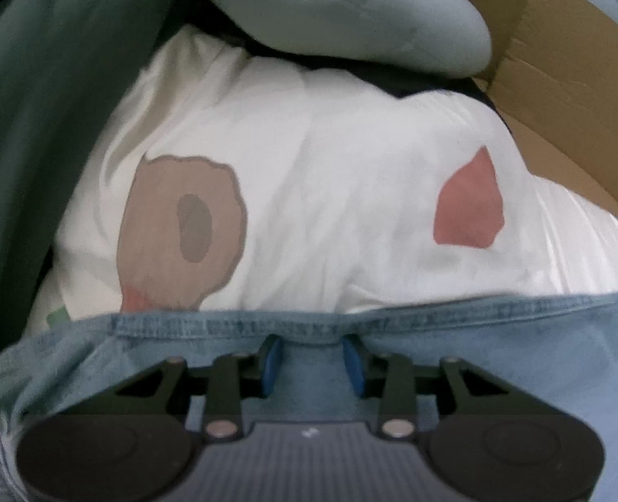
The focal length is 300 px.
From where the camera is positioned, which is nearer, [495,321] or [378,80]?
[495,321]

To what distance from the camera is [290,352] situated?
0.451ft

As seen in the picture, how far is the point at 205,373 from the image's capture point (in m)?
0.088

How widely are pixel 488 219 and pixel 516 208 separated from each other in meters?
0.042

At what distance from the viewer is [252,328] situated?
137 mm

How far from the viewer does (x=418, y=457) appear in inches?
1.80

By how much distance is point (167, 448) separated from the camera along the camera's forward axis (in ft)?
0.152

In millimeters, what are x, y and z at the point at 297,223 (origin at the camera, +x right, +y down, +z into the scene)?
(-6, -13, 146)

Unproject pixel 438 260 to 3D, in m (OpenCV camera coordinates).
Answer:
(0.067, 0.005, 0.146)

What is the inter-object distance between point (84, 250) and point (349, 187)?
0.532 ft

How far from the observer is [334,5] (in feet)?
0.432

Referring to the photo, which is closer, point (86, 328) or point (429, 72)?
point (86, 328)

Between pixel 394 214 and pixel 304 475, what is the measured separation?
12.8cm

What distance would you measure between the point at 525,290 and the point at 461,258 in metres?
0.058

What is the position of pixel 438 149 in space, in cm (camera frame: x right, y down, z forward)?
(7.3, -5.8, 15.3)

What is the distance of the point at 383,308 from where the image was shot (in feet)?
0.458

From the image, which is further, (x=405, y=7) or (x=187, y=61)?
(x=187, y=61)

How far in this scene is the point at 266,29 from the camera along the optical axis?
158mm

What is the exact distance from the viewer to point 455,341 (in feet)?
0.446

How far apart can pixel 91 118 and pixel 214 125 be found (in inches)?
3.19

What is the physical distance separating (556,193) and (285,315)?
0.271 meters
